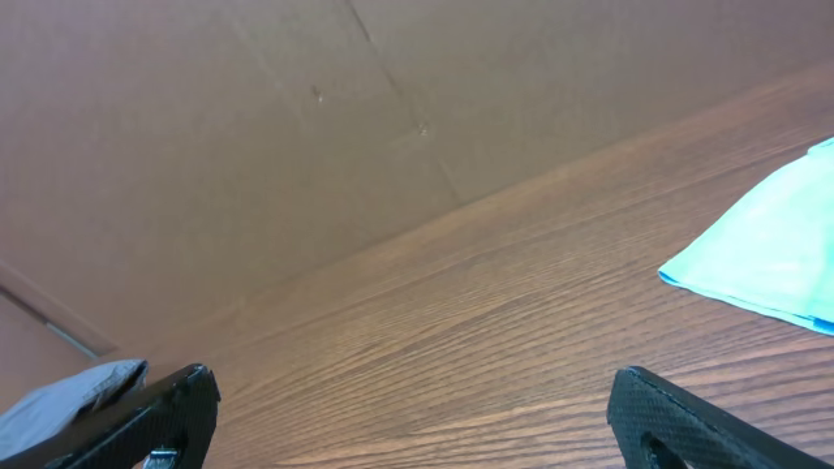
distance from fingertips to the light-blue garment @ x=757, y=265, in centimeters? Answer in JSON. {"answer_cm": 31.6}
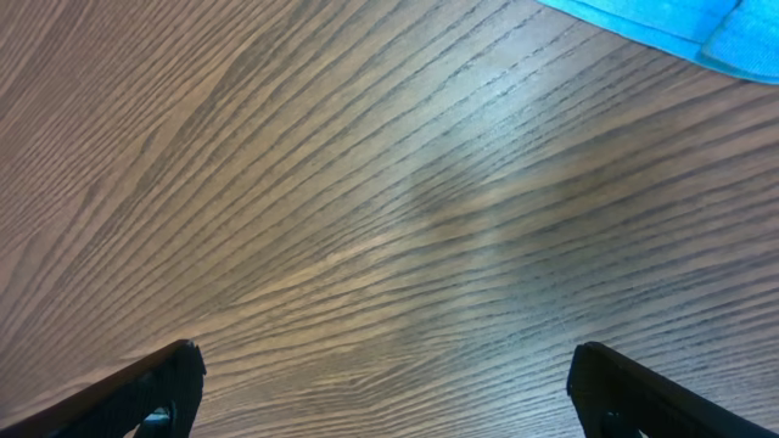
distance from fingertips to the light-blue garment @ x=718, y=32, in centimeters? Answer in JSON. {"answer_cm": 15.3}
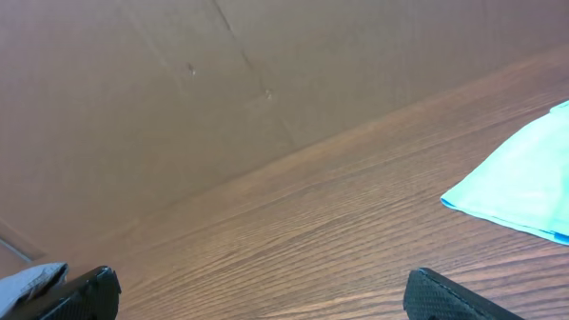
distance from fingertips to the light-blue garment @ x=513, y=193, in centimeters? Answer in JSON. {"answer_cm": 31.6}
